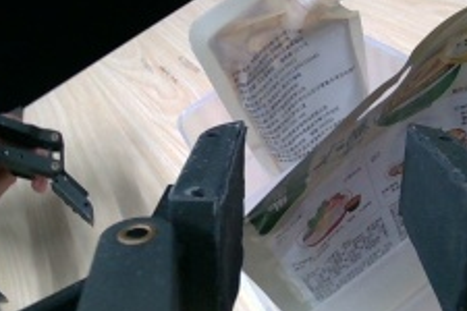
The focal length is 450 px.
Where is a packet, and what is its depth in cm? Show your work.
Pixel: (275, 40)
Edge pixels: (225, 102), (359, 20)
Span in the image = √((359 - 225)² + (102 - 20)²) = 157 px
Physical span ≈ 8.7 cm
Distance = focal length × physical span / span in the image = 450 × 8.7 / 157 = 24.9 cm
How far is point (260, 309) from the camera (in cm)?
27.6
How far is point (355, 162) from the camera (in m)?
0.163
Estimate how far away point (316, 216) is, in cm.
17.1
